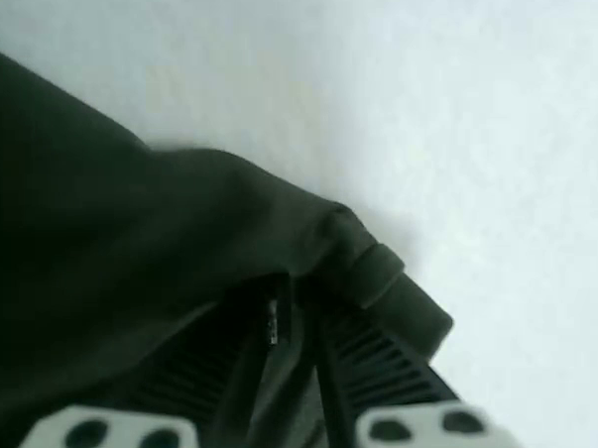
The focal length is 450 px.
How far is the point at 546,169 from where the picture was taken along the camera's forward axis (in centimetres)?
11.0

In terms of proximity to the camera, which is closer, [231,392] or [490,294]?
[231,392]

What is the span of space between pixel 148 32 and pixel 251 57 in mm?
23

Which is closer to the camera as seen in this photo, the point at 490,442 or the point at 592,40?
the point at 490,442

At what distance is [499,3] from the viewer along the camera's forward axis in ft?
0.320

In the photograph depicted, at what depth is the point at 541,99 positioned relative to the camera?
104 mm

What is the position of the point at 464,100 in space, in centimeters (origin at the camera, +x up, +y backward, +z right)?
(2.9, -10.5, 3.9)

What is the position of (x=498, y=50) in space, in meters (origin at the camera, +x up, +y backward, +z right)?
(0.040, -0.101, 0.045)

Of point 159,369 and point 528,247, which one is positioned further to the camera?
point 528,247

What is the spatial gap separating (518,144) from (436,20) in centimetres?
3.6

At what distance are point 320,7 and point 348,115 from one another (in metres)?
0.024

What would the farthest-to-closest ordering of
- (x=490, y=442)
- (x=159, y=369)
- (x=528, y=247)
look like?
(x=528, y=247), (x=159, y=369), (x=490, y=442)

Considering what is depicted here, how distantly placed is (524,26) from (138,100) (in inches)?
3.52

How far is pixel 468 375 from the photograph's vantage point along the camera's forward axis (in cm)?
12.9

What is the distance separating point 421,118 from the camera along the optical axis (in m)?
0.106

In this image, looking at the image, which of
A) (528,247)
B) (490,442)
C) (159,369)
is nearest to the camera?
(490,442)

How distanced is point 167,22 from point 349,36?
0.040m

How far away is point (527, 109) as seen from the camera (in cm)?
10.5

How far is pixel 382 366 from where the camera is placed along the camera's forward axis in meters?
0.094

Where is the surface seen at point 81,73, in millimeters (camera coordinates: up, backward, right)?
(34, -104, -49)

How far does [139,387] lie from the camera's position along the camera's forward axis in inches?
3.43

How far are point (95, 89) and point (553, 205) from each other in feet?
0.377

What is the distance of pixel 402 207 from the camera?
0.113m
